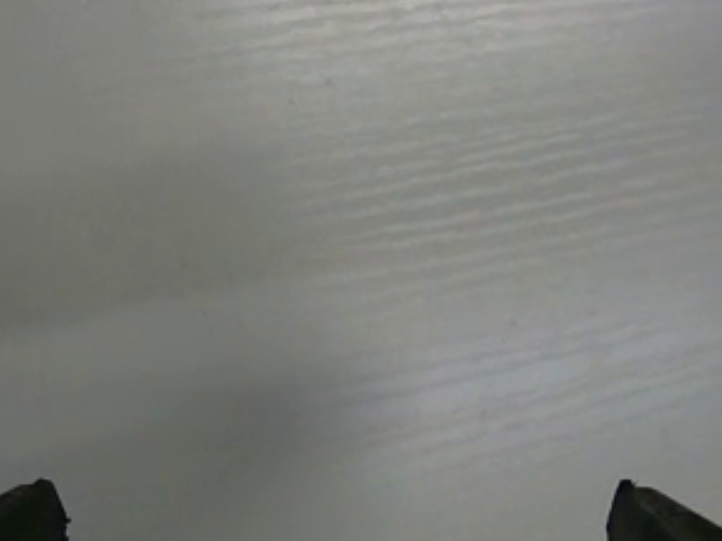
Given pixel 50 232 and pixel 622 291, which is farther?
pixel 622 291

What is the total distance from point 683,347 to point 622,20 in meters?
0.075

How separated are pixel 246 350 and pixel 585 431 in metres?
0.082

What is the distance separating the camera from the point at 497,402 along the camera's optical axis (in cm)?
21.1

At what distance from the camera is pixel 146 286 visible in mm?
183

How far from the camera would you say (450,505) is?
0.214 metres

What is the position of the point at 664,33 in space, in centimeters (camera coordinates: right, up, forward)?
(6.1, 4.7, 20.0)

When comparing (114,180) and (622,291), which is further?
(622,291)

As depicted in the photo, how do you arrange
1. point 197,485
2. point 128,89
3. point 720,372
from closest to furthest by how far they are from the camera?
1. point 128,89
2. point 197,485
3. point 720,372

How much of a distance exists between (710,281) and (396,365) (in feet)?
0.250

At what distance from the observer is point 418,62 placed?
0.615 ft

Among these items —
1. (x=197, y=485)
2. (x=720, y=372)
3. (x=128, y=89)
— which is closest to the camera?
(x=128, y=89)

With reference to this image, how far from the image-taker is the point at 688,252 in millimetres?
215

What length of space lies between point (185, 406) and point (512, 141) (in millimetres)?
84

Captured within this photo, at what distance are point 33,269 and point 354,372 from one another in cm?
6.6

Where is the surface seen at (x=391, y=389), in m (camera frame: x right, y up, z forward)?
(0.007, -0.025, 0.203)

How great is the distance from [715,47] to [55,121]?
132 mm

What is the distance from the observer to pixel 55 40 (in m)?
0.169

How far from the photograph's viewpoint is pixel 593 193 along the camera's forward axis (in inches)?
8.06

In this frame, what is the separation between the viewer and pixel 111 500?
0.628 feet

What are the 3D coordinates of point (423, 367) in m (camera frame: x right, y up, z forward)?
(0.013, -0.021, 0.204)

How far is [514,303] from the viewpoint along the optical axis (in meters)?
0.206

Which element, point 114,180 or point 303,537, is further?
point 303,537
